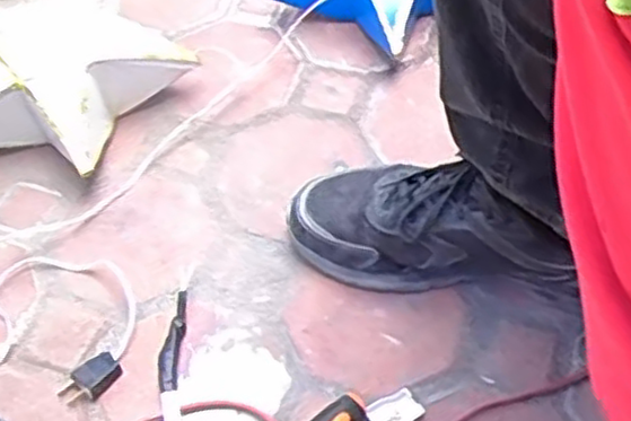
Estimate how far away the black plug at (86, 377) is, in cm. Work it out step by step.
Edge pixels: (66, 403), (113, 356)
Actual size ≈ 5.1 cm
Apparent size = √((113 - 66)² + (403 - 356)²) = 66 px
Focal length ≈ 800 px
Depth = focal length × actual size / apparent size = 800 × 5.1 / 66 = 61.8 cm
